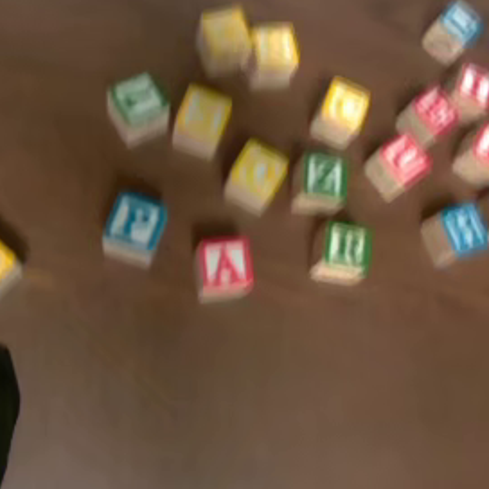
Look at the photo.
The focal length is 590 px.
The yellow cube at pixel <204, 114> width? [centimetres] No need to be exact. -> 3 cm, roughly.
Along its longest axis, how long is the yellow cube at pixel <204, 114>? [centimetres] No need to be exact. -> Roughly 4 cm.
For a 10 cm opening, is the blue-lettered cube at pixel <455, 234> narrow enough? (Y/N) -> Y
